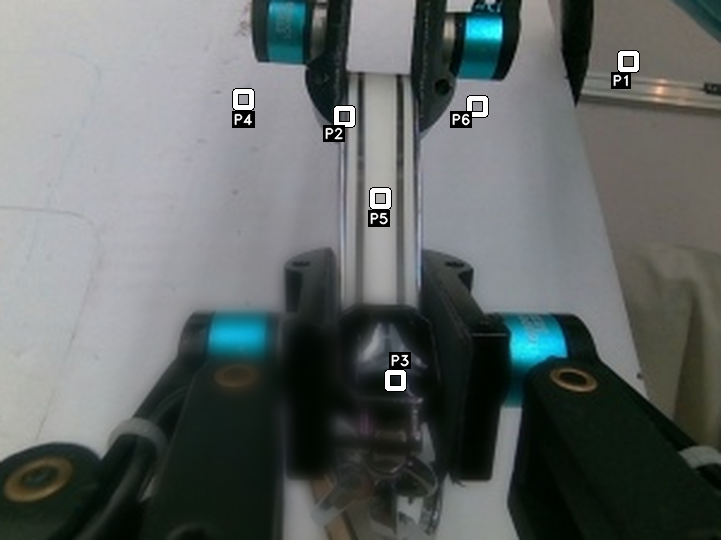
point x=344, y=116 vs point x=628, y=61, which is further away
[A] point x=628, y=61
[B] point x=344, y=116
A
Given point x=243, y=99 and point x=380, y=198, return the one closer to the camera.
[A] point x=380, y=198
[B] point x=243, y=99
A
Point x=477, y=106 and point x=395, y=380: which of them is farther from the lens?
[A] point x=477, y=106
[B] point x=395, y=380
A
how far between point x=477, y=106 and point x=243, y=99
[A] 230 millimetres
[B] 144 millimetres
B
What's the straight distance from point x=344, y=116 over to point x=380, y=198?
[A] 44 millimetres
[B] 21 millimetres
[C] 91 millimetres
B
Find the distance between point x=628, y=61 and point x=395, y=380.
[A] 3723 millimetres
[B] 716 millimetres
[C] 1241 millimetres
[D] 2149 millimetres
C
